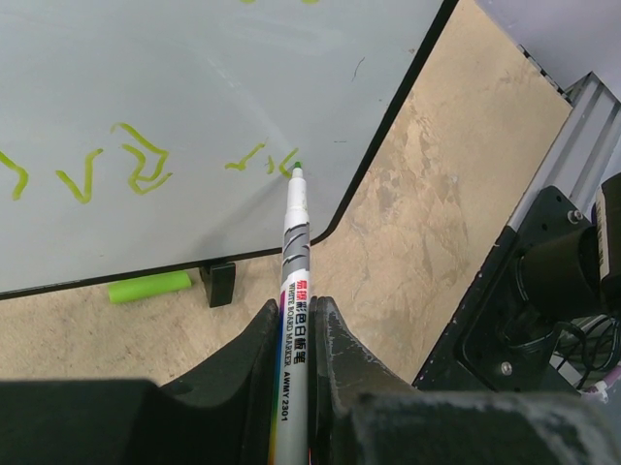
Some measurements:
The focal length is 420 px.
[request] depth from camera for the marker near column 297, row 251
Report lengths in metres. Number only.
[reply] 0.147
[request] distance from point column 171, row 75 to the marker near column 297, row 251 in metres? Number only.
[reply] 0.068
[request] camera to point column 248, row 257 distance pls
Report lengths in metres. Number only.
[reply] 0.240
[request] How far back from the lens is point column 171, row 75 in metres? Number only.
[reply] 0.125
[request] What's the depth to point column 520, row 308 in metres? Number only.
[reply] 0.316
[request] how far away is point column 564, row 333 from the camera in this shot
Report lengths in metres. Number only.
[reply] 0.323
